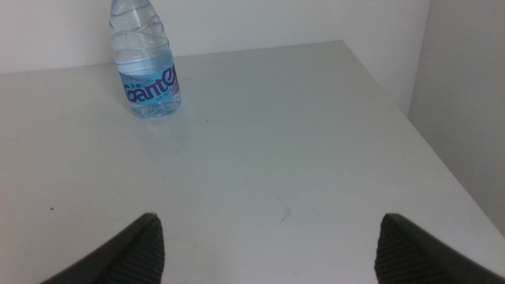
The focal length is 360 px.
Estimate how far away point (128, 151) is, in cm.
40.6
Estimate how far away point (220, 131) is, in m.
0.43
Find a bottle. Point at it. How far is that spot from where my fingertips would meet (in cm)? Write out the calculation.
Where the fingertips would meet: pixel (269, 240), depth ≈ 11.9 cm
Bottle: pixel (140, 46), depth ≈ 40.8 cm
Forward = object depth − fingertip depth = 40.8 − 11.9 = 28.9 cm
Right of the fingertips ≈ -12.9 cm
Down from the fingertips ≈ -14.3 cm
Total distance = √(forward² + right² + down²) = √(28.9² + (-12.9)² + (-14.3)²) = 34.7 cm
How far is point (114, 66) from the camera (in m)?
0.62
